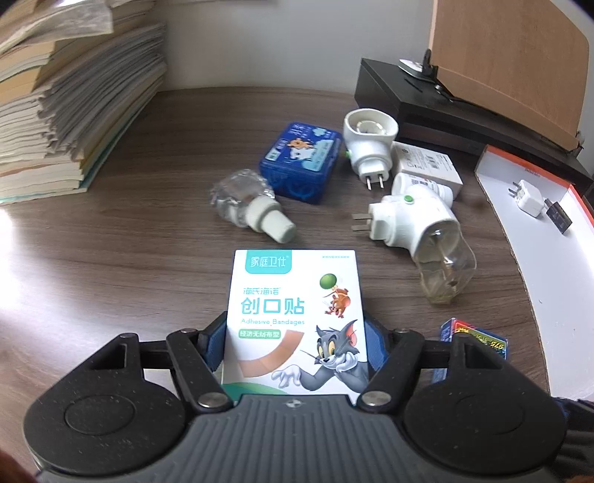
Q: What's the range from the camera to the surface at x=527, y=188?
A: 26.5 cm
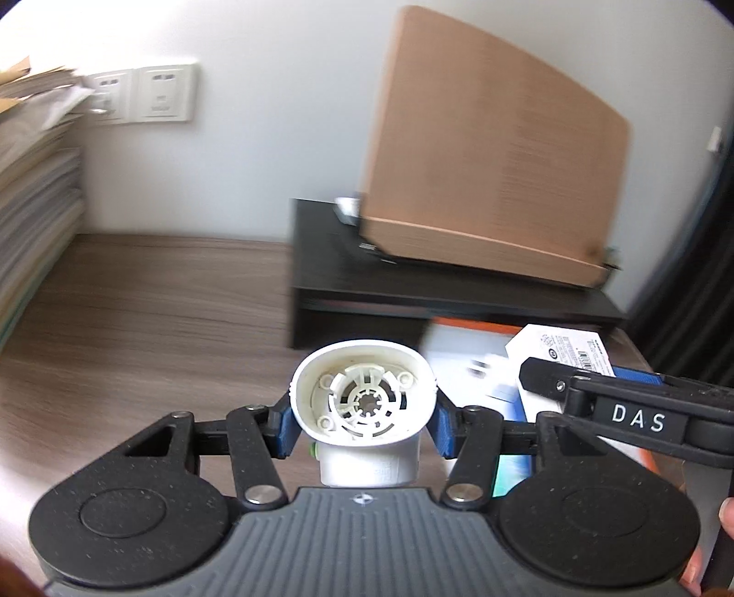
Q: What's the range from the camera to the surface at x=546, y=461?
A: 6.7 cm
